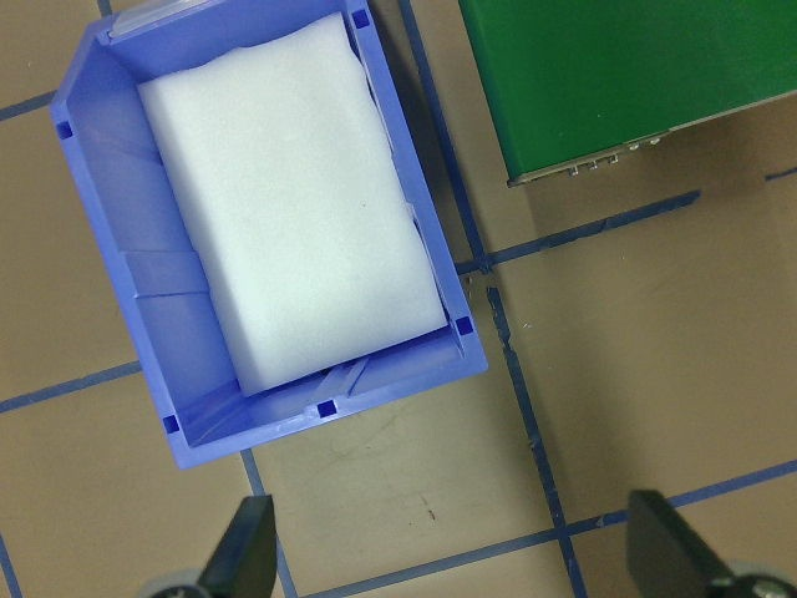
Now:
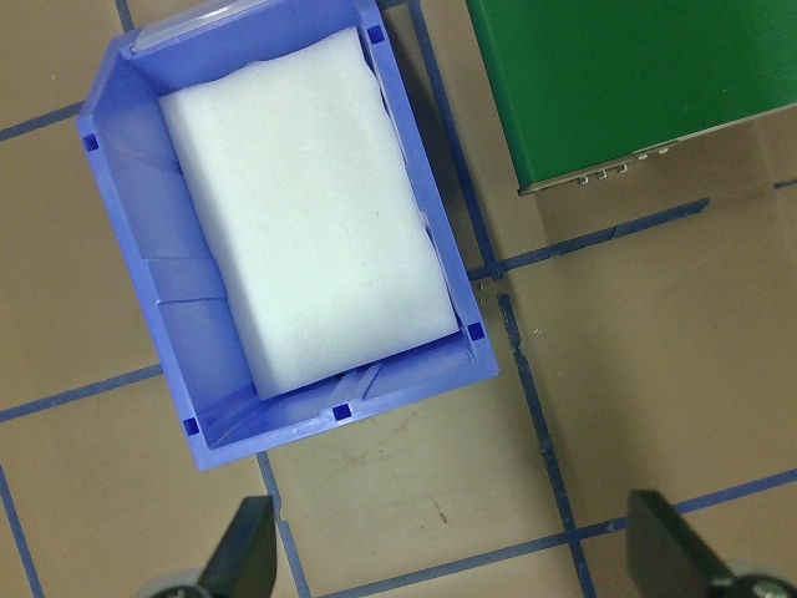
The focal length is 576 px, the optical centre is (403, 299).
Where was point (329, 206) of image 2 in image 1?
[314, 197]
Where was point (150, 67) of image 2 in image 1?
[128, 53]
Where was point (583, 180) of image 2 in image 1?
[573, 170]
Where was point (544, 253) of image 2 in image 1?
[534, 246]
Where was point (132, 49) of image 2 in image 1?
[109, 34]
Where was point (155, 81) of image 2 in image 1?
[133, 68]
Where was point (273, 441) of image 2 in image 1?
[256, 439]
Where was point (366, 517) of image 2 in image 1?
[353, 515]
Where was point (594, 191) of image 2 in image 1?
[585, 182]
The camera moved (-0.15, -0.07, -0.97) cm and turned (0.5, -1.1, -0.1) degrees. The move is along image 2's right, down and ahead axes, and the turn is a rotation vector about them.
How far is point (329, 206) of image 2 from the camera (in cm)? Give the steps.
Same point in image 1: (314, 197)
Lens distortion: small
Without the rotation = (314, 197) rotated by (-0.5, 1.1, 0.1) degrees = (326, 202)
Disparity in y = 202 - 206 = -4 px, too small to triangulate
Depth by eye ≈ 45.3 cm
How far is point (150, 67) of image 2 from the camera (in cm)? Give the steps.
Same point in image 1: (128, 53)
Lens distortion: small
Without the rotation = (128, 53) rotated by (-0.5, 1.1, 0.1) degrees = (143, 61)
Disparity in x = 143 - 150 = -7 px, too small to triangulate
Depth by eye ≈ 43.4 cm
